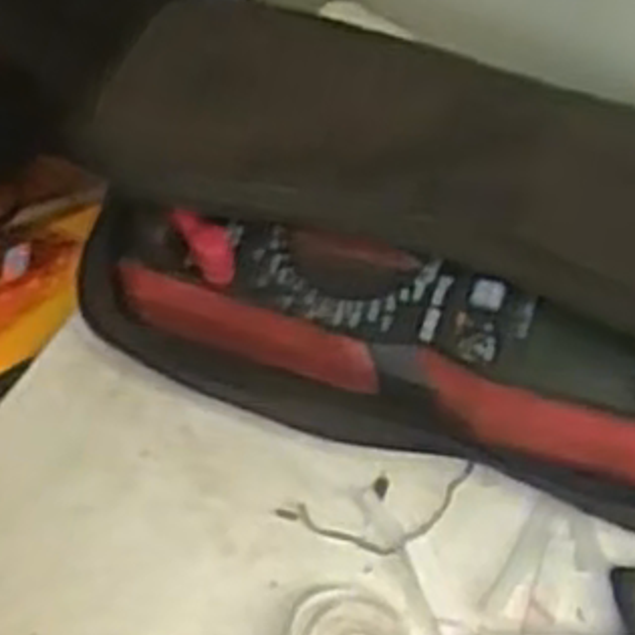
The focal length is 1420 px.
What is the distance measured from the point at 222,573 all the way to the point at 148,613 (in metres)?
0.03

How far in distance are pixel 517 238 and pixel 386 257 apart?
0.145 ft

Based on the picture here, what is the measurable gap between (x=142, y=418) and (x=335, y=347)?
0.246 feet

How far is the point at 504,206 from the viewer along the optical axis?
1.373 feet

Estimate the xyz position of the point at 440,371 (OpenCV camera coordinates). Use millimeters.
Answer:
(37, 16, 427)

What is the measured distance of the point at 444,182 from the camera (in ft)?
1.39

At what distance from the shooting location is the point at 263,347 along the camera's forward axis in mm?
445

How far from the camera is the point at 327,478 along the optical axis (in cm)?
45.7

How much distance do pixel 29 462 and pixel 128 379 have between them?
4.2cm

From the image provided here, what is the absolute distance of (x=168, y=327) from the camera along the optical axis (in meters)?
0.46

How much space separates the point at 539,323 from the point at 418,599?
0.09m

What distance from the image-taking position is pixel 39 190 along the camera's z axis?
0.77 metres

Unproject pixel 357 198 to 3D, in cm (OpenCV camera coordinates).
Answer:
(1.2, -3.5, 42.7)

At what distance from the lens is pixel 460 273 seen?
433 millimetres

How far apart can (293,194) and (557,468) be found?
116 millimetres

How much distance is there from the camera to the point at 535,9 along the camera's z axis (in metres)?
0.51

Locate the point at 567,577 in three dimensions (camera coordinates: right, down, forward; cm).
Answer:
(7.9, 8.2, 44.4)

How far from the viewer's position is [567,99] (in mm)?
471
